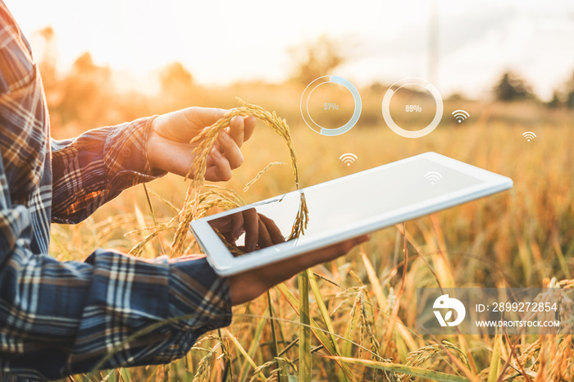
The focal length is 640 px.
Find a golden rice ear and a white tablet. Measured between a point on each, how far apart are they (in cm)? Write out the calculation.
Golden rice ear: pixel (202, 161), depth ≈ 44.6 cm
White tablet: pixel (348, 209), depth ≈ 50.2 cm
Gap in the image plane ≈ 11.2 cm
Depth gap = 50.2 − 44.6 = 5.6 cm
Straight-line distance = √(gap in the image plane² + depth gap²) = √(11.2² + 5.6²) = 12.5 cm
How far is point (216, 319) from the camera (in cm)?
41.2
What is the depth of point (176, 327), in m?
0.40
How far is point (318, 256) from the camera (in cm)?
43.4
